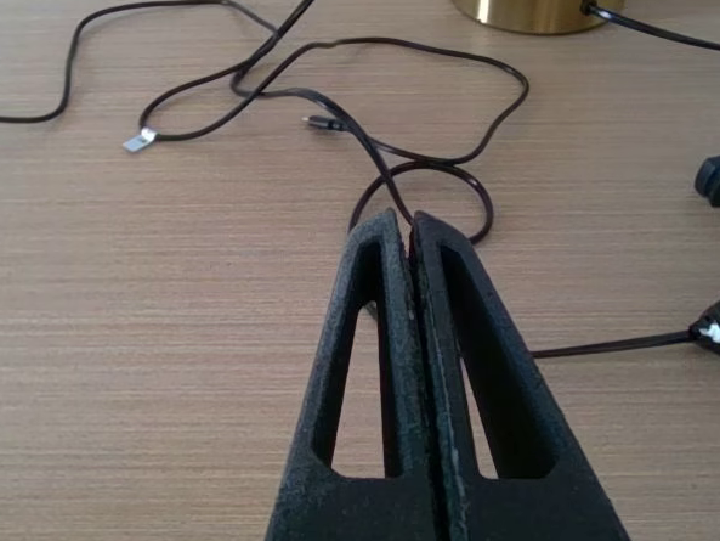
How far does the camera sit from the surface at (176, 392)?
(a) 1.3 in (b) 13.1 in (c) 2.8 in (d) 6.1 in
(b) 13.1 in
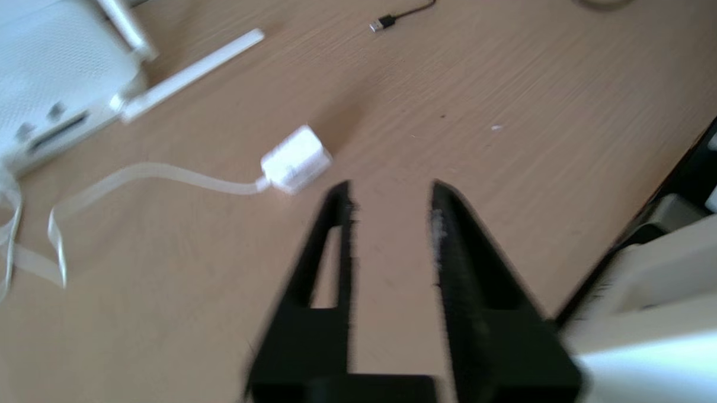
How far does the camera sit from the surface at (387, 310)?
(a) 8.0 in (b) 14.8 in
(b) 14.8 in
